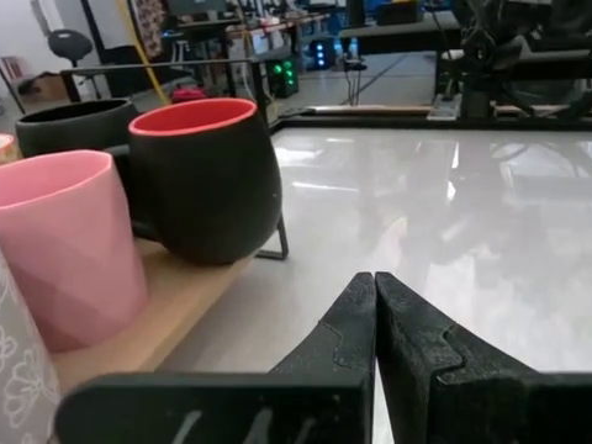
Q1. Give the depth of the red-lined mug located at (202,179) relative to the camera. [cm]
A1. 26.0

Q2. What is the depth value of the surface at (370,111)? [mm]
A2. 785

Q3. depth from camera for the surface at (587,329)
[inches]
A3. 9.8

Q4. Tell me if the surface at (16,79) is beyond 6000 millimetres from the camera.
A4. no

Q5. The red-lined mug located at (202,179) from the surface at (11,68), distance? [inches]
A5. 187.1

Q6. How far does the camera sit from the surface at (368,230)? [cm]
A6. 41.2

